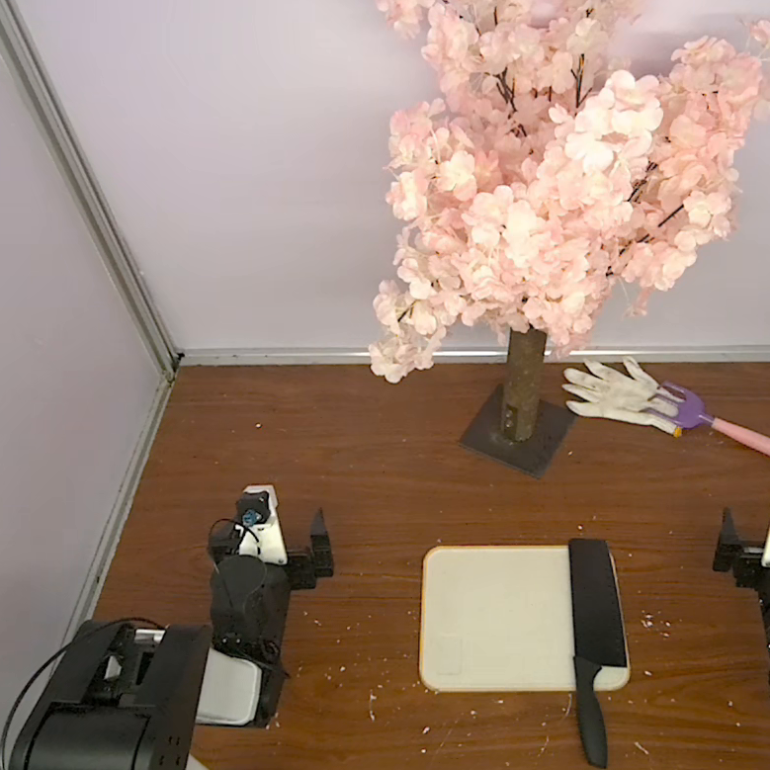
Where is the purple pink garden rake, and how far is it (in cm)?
(692, 413), 113.6 cm
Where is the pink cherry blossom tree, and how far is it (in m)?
(540, 181), 0.617 m
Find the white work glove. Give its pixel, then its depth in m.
(594, 387), 1.187 m
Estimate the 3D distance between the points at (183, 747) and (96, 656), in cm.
8.8
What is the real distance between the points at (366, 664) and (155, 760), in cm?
45.9
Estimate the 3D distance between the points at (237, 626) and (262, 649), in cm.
4.5
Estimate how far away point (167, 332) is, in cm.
125.0
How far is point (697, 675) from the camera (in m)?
0.890
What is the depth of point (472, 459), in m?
1.107
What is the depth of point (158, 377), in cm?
127.3
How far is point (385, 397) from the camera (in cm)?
118.0
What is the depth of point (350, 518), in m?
1.055
